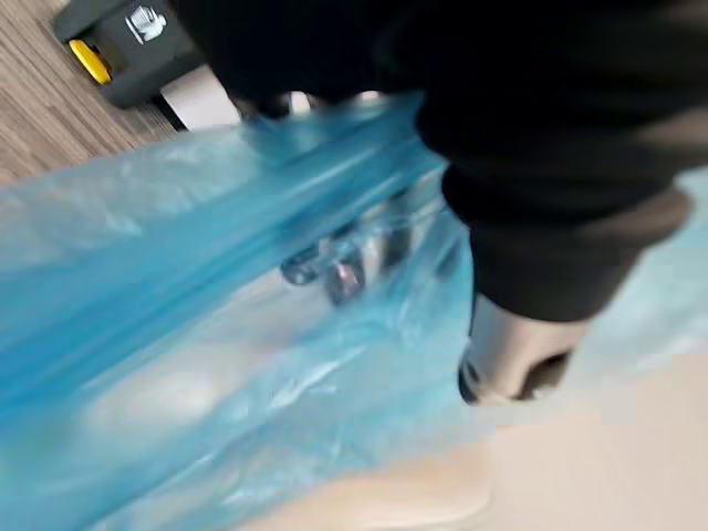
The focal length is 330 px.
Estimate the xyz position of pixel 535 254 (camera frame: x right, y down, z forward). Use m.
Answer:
(0.031, -0.004, 0.062)

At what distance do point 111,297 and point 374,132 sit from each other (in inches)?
4.15

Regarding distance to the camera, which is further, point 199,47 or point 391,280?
point 391,280

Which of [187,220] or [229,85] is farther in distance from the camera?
[187,220]

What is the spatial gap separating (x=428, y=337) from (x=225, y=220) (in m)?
0.12

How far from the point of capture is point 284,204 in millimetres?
108

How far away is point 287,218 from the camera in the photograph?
11.3cm

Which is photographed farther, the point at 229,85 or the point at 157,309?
the point at 157,309

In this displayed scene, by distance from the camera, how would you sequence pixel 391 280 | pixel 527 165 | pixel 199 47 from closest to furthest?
pixel 527 165, pixel 199 47, pixel 391 280

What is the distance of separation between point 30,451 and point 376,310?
15.4 centimetres

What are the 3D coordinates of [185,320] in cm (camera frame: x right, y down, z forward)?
(-7.0, 1.7, 13.0)

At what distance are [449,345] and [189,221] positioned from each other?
138 mm

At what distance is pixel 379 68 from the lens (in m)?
0.07

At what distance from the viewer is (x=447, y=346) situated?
18.4 centimetres

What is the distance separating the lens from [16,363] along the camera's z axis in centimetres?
11.5

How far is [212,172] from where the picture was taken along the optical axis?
108mm

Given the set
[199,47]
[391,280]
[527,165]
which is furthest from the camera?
[391,280]

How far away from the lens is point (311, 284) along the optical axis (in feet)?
0.47

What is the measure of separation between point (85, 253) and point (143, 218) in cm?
2.4

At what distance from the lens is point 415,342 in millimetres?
180

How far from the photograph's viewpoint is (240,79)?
0.243 ft

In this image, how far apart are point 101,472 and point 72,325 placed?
0.08 meters

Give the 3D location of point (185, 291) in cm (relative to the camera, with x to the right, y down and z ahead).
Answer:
(-6.6, 0.6, 12.4)
